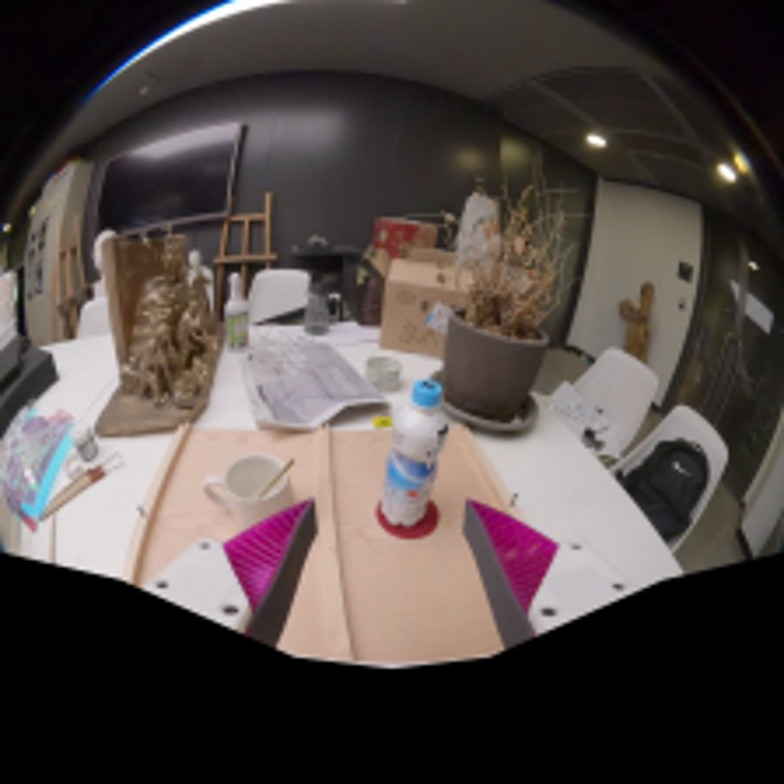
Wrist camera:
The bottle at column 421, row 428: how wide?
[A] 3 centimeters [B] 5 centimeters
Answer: [B] 5 centimeters
